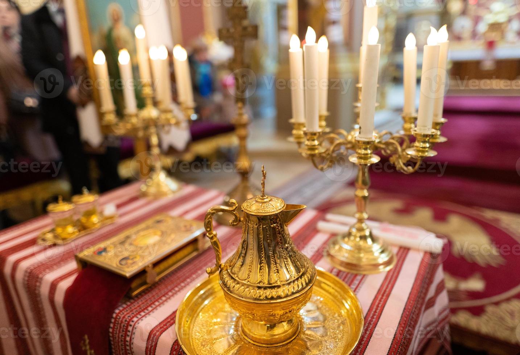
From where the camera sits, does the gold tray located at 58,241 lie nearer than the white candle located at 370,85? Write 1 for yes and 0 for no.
0
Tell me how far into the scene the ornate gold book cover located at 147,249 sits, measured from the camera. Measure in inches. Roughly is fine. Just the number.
36
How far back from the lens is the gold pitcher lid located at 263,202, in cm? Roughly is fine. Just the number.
66
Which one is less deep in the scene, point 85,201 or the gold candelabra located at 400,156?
gold candelabra located at 400,156
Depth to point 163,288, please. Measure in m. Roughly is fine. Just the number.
0.86
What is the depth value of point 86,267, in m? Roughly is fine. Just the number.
0.90
